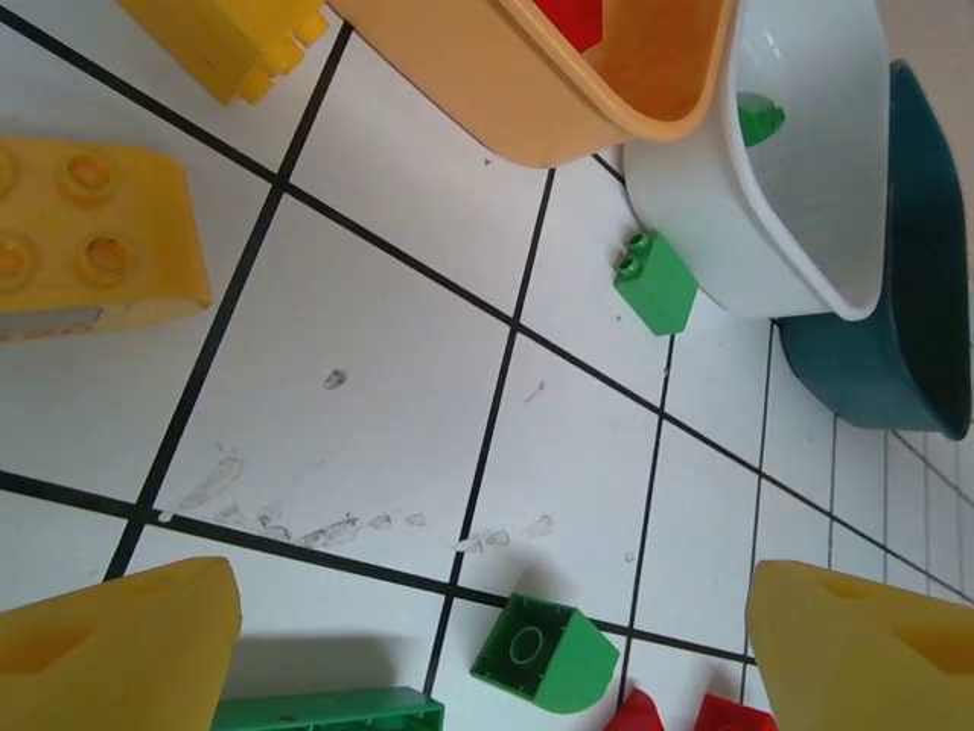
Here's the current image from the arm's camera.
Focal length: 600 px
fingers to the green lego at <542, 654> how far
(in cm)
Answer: 11.7
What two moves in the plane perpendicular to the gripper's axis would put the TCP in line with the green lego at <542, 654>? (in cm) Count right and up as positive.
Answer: [1.7, -9.6]
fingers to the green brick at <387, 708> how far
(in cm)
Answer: 9.0
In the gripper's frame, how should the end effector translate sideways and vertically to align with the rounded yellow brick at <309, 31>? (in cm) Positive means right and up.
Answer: [-5.0, 8.2]
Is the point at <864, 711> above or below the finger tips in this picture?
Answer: below
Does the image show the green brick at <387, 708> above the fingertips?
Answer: no
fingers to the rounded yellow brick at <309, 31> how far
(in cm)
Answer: 15.3
